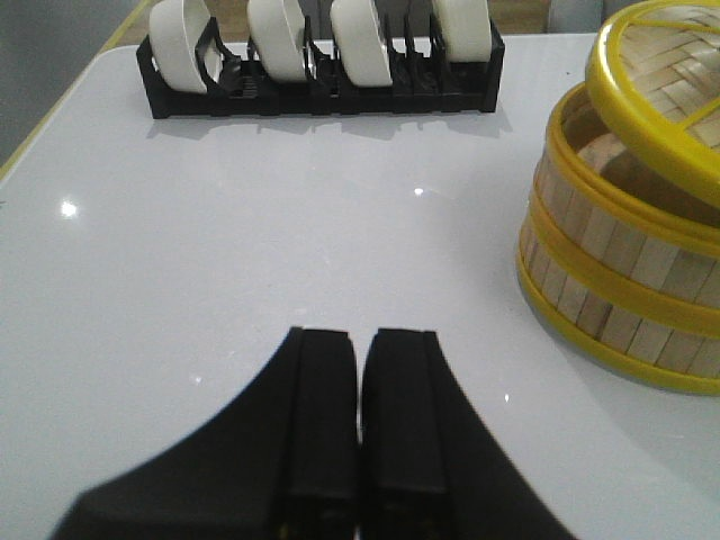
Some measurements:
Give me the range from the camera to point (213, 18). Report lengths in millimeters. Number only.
705

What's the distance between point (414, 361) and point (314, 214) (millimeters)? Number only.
421

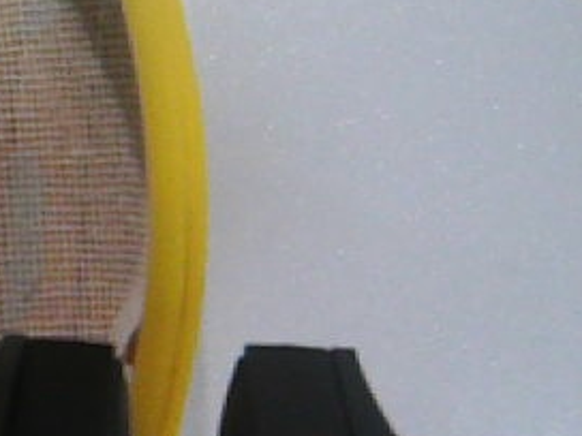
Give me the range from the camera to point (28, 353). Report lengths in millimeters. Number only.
110

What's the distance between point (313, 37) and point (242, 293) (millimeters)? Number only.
51

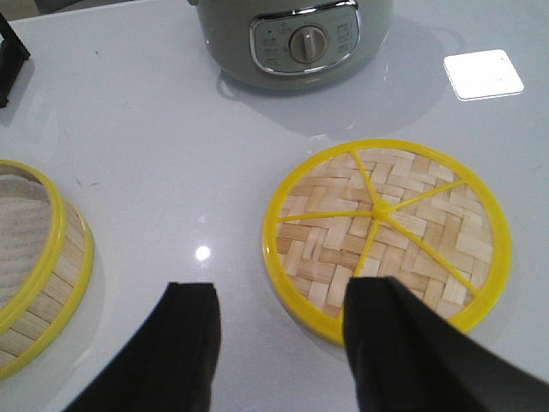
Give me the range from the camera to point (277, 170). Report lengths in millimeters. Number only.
475

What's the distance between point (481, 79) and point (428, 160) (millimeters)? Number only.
168

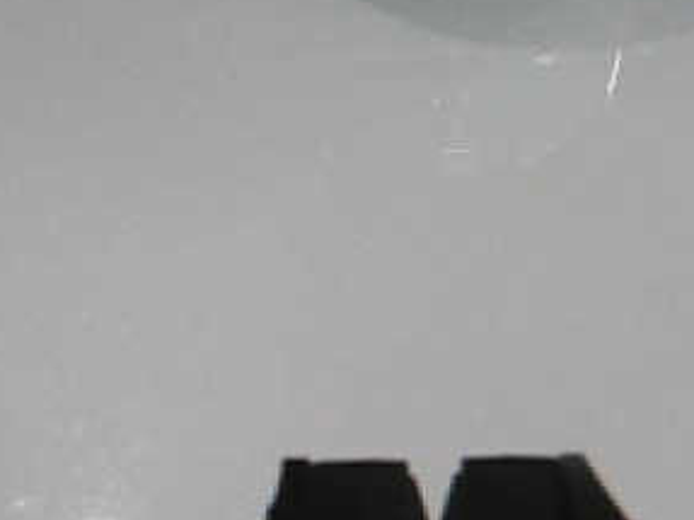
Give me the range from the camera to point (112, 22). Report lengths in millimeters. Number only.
558

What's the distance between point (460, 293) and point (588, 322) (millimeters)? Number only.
46

